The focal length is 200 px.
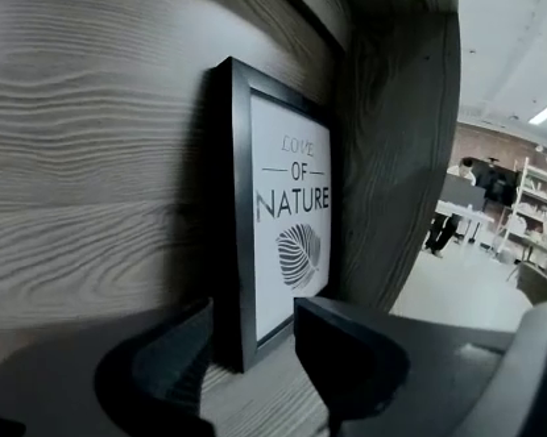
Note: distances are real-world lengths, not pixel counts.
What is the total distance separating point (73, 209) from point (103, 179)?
0.068 ft

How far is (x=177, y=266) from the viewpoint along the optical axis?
0.393ft

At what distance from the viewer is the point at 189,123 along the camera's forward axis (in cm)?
9.6

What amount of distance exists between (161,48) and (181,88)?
0.93 inches

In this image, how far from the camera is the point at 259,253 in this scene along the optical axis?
12.9 centimetres

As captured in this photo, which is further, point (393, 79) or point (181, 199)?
point (393, 79)

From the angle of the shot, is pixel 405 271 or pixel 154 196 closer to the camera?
pixel 154 196

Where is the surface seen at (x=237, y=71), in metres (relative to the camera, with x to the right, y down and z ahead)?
(-0.018, -0.082, 0.093)

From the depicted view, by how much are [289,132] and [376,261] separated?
0.535 feet

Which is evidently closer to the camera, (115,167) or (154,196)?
(115,167)

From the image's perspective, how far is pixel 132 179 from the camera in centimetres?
8.4

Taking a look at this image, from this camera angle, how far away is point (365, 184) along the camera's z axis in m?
0.204

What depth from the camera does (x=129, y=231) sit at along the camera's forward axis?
91 millimetres

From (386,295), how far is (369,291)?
2.0 centimetres

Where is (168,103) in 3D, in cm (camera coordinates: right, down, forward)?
(-5.3, -5.9, 8.3)

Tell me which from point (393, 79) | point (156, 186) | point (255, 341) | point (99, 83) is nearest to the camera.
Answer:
point (99, 83)

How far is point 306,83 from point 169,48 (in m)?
0.130

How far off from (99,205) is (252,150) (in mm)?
89

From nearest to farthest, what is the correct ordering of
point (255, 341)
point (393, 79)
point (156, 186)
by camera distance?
point (156, 186) → point (255, 341) → point (393, 79)

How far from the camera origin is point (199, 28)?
0.252ft

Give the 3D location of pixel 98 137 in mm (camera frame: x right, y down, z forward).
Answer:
(-78, -35, 64)

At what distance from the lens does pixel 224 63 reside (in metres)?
0.091

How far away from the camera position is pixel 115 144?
0.071 m
